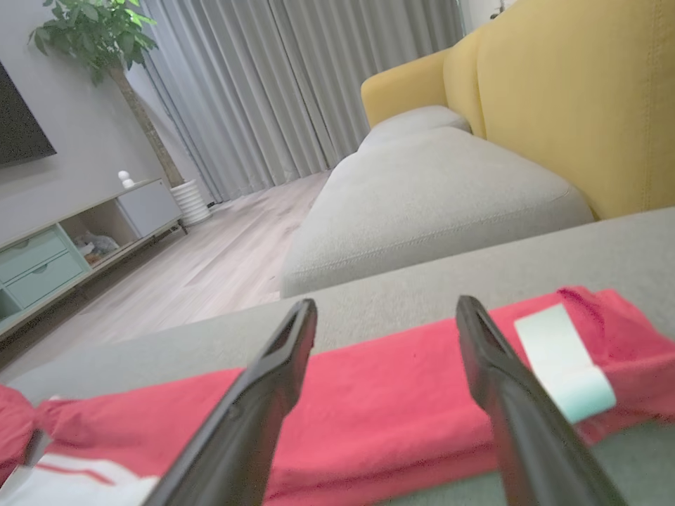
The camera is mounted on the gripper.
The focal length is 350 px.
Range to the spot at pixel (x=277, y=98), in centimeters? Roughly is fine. 356 centimeters
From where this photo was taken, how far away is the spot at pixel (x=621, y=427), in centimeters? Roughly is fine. 15 centimeters
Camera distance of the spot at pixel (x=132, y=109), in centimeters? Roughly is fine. 315 centimeters
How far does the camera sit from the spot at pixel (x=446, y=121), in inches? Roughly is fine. 65 inches
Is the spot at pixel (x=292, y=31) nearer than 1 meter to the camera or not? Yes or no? no
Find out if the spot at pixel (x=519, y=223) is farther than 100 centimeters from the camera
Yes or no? no
